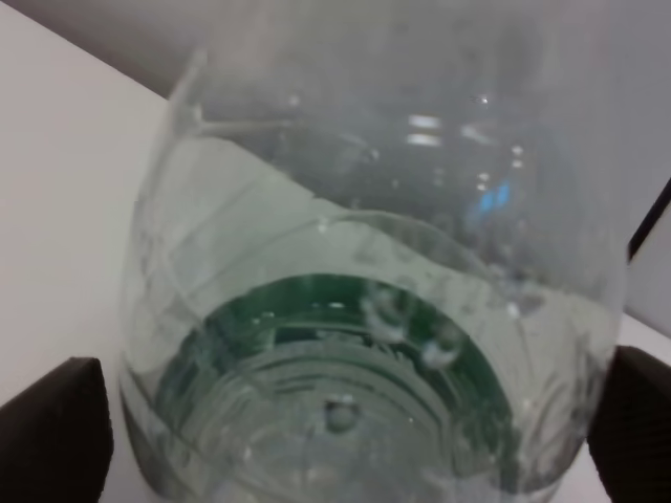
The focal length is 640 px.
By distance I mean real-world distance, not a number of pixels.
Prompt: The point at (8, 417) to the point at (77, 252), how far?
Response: Roughly 12.3 centimetres

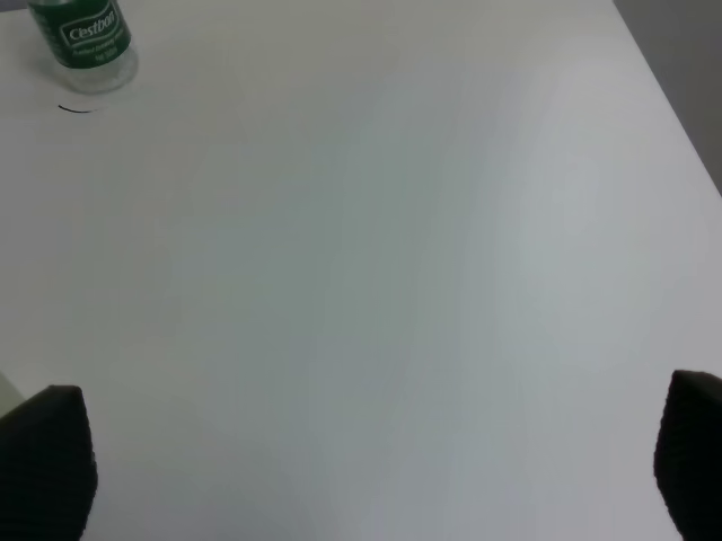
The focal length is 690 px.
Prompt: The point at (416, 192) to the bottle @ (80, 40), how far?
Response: Roughly 24.2 centimetres

